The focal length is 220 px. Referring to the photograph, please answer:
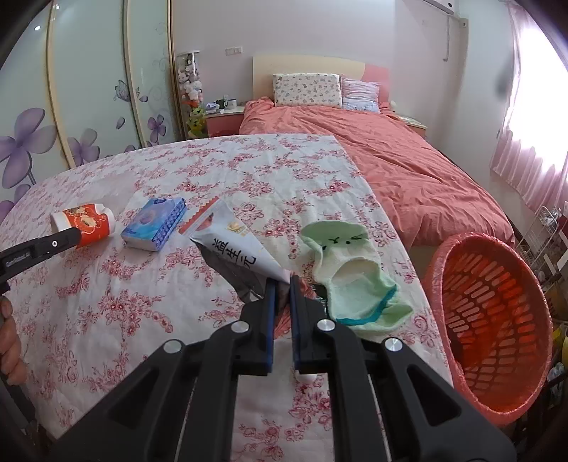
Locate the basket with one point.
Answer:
[497,320]

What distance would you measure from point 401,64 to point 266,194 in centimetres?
281.2

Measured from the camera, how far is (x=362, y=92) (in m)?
1.834

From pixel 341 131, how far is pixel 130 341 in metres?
1.501

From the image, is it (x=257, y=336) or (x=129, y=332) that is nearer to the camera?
(x=257, y=336)

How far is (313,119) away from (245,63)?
1.161 meters

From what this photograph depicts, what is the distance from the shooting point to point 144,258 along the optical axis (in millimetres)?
194

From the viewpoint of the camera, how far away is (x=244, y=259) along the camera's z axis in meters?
0.116

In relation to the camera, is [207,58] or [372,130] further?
[207,58]

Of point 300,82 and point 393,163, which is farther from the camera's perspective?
point 300,82

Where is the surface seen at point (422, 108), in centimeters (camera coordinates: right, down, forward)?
(182.7, -162.3, 208.0)

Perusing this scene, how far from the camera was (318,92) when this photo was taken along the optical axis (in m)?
1.792

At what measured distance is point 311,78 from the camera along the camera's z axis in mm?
1747

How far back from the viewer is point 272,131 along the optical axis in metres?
1.253

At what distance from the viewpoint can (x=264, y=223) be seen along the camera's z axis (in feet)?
0.768

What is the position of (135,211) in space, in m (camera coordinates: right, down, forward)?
(-0.205, -0.029, 0.253)

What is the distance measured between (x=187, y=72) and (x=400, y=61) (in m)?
2.391

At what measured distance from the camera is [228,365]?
0.192 ft
